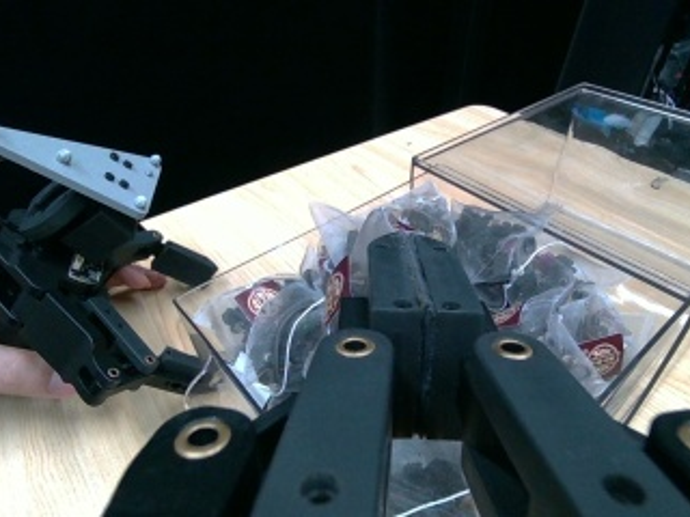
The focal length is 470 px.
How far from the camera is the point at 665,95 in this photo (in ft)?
5.036

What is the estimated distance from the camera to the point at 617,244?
36.5 centimetres

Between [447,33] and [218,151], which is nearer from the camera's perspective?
[218,151]

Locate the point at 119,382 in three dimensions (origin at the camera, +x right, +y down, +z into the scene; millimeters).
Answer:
(-105, 58, 223)

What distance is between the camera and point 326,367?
0.069m

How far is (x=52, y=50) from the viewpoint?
2.767 feet

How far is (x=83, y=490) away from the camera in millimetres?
237

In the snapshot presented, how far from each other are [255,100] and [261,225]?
798mm

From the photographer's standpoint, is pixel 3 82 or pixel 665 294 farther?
pixel 3 82

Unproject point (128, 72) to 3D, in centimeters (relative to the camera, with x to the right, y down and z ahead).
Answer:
(-42.1, -36.4, 92.9)

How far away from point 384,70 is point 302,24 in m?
0.284

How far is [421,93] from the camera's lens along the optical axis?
4.583 ft

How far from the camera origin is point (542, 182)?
1.254 ft

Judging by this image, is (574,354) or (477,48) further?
(477,48)

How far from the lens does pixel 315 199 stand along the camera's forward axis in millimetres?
433

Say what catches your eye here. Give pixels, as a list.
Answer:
- tea bags (516, 291)

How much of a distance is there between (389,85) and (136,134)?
684 mm

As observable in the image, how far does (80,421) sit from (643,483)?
29.0 centimetres
